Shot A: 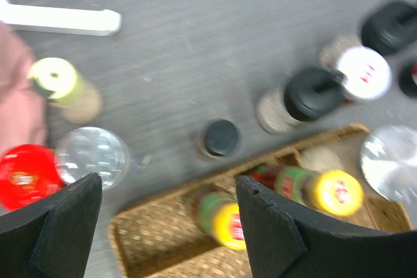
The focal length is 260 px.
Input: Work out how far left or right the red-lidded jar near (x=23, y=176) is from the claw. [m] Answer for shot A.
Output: 0.135 meters to the left
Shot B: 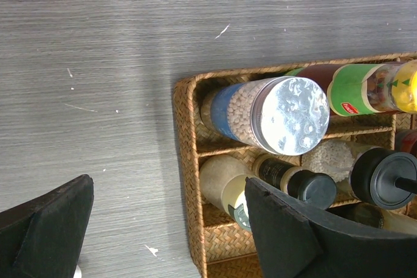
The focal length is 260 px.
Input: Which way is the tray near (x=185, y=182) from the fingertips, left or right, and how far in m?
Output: 0.018 meters to the right
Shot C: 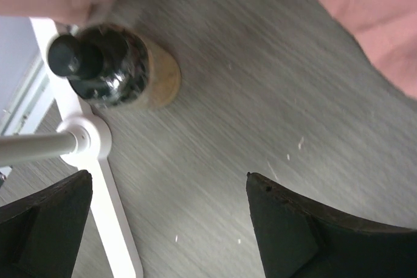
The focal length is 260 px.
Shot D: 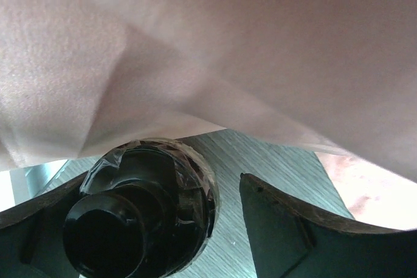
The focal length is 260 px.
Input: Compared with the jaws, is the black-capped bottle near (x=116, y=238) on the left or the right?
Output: left
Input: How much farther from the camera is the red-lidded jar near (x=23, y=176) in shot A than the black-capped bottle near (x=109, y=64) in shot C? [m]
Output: 0.074 meters
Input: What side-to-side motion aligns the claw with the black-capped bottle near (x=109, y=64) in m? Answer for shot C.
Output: 0.037 meters to the left
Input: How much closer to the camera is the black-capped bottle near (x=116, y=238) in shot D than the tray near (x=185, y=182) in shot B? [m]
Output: 0.233 meters
